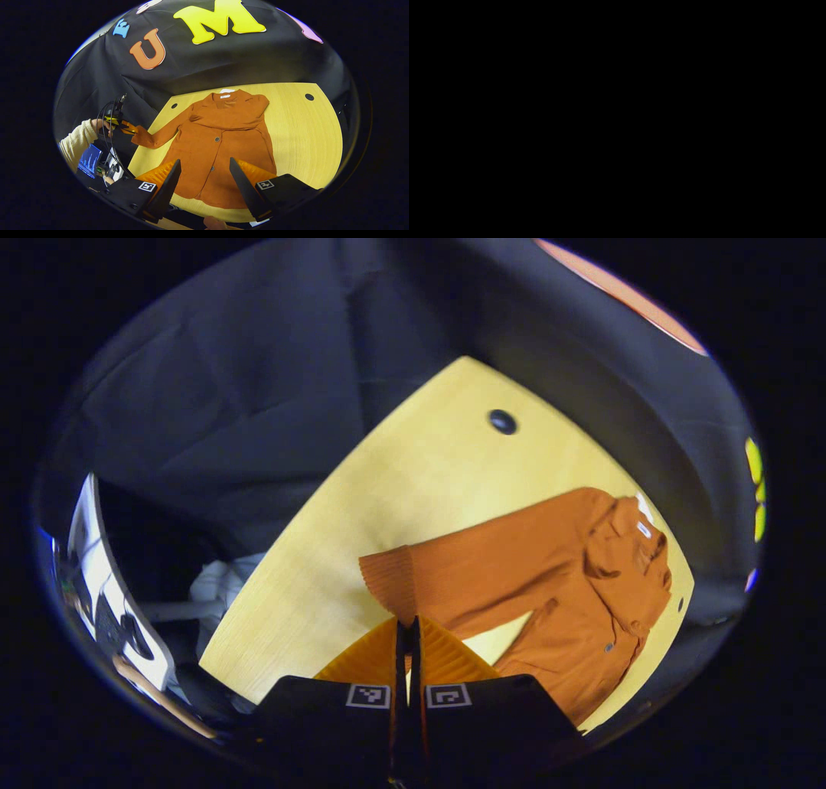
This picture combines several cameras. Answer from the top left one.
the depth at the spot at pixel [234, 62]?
About 43.1 cm.

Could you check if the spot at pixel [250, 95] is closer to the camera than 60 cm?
Yes.

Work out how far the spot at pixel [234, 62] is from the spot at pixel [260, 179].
About 53.2 cm.

